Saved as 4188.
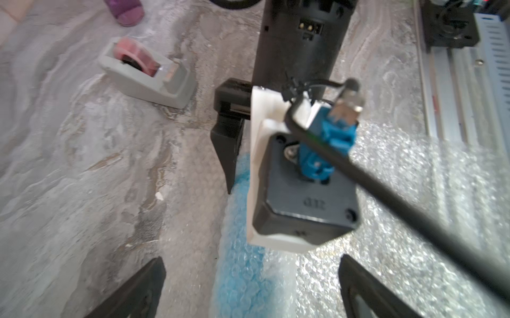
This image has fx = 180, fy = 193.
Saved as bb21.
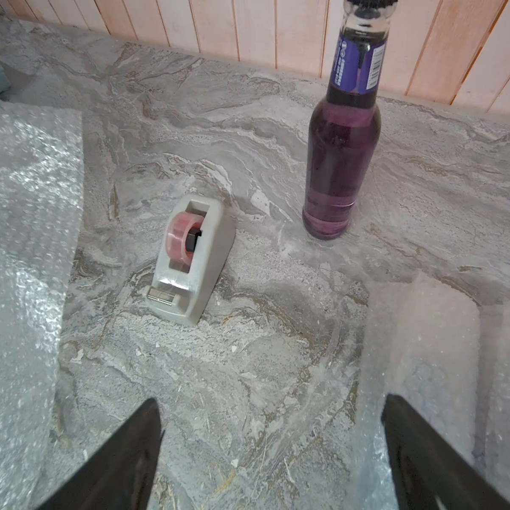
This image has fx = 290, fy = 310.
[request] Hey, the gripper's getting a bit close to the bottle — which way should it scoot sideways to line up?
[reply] Right.
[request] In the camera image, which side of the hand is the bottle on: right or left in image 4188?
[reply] Left.
